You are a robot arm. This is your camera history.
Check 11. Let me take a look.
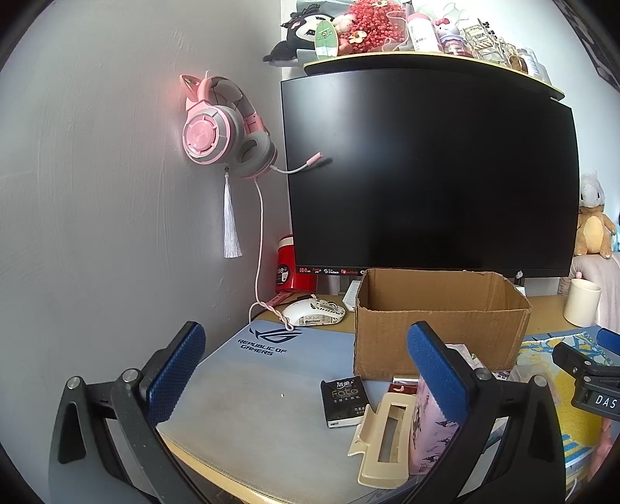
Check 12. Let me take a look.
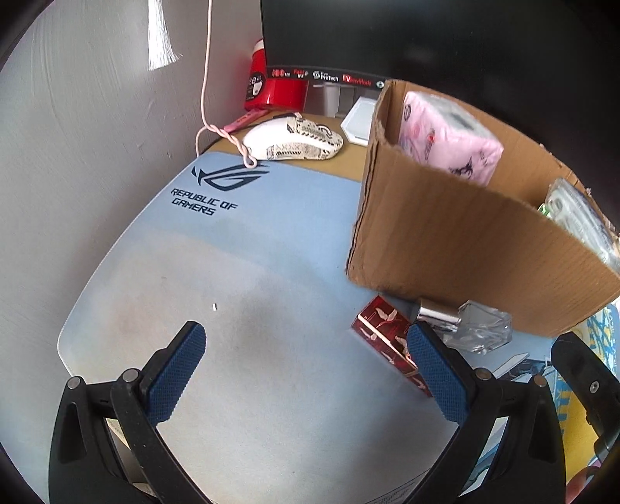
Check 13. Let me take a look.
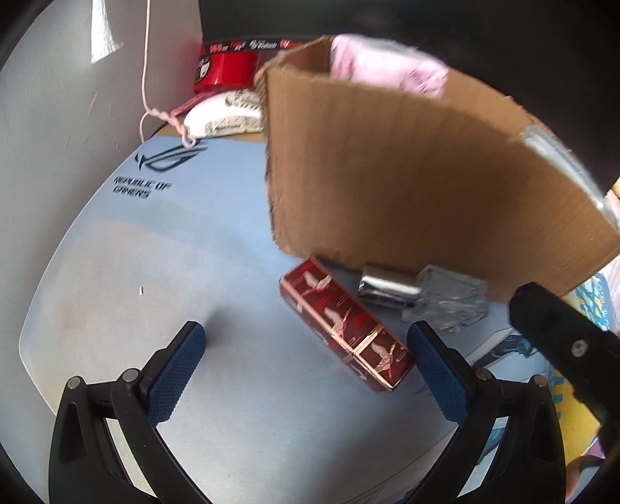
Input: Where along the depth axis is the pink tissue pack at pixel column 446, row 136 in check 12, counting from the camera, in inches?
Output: 3.5
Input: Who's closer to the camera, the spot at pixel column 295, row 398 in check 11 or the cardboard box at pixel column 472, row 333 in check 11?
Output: cardboard box at pixel column 472, row 333 in check 11
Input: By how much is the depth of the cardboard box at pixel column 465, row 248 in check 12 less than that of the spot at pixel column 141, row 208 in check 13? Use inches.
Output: 2.6
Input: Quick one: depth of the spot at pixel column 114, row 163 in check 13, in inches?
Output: 8.5
